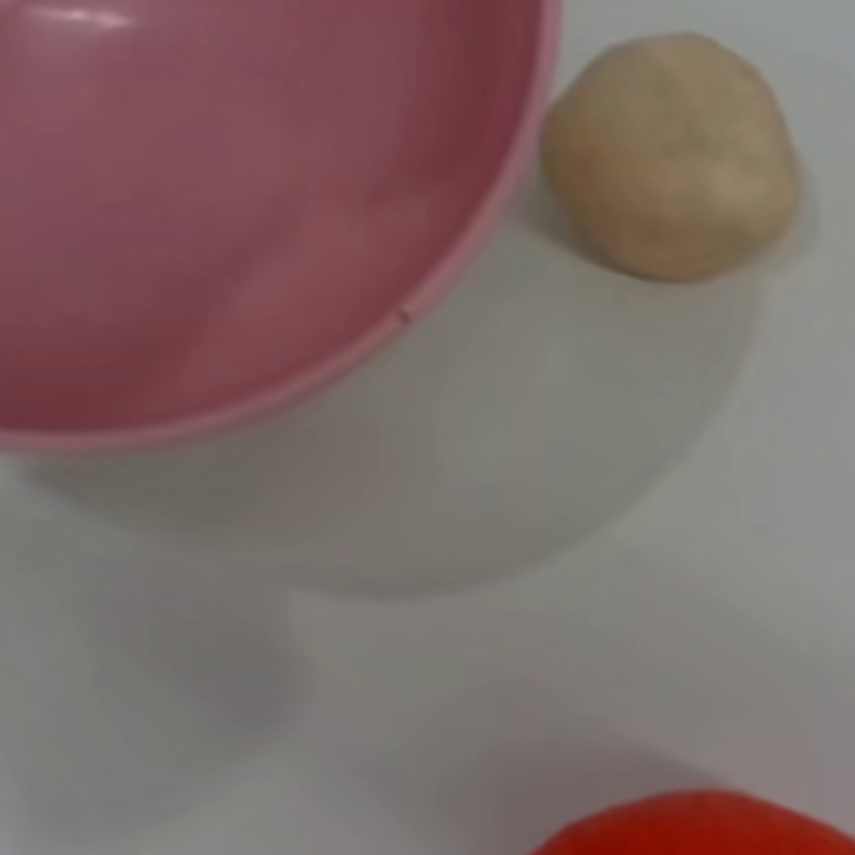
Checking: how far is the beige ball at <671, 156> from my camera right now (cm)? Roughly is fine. 28 cm, roughly.
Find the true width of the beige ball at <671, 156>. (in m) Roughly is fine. roughly 0.05 m
